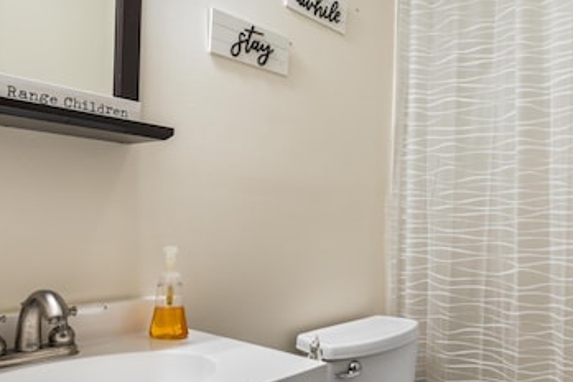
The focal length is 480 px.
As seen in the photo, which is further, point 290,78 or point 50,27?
point 290,78

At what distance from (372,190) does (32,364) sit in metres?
1.16

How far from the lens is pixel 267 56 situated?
1.41 metres

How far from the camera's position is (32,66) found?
40.8 inches

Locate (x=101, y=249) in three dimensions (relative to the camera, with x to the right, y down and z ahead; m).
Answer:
(-0.38, 0.13, 1.10)

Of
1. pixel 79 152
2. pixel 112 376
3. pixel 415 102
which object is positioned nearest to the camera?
pixel 112 376

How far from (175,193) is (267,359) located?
0.50 metres

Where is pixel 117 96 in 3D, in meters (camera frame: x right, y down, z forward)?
(-0.34, -0.19, 1.12)

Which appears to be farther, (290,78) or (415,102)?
(415,102)

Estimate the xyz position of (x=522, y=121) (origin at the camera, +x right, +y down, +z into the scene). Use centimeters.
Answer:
(76, -23, 147)

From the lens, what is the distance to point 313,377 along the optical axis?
0.82 meters

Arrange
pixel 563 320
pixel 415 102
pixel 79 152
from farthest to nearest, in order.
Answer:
pixel 415 102
pixel 563 320
pixel 79 152

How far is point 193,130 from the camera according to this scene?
125 centimetres

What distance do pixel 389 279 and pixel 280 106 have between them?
0.76 metres

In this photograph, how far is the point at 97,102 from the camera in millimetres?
1028

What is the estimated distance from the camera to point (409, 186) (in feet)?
5.76

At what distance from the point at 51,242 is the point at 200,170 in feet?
1.19

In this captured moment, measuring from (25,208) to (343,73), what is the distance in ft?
3.31

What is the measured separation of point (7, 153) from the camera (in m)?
1.01

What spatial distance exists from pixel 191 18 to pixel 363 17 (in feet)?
2.28

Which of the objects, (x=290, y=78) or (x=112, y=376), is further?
(x=290, y=78)

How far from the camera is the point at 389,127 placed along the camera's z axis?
5.92 feet

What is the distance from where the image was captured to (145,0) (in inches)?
46.9
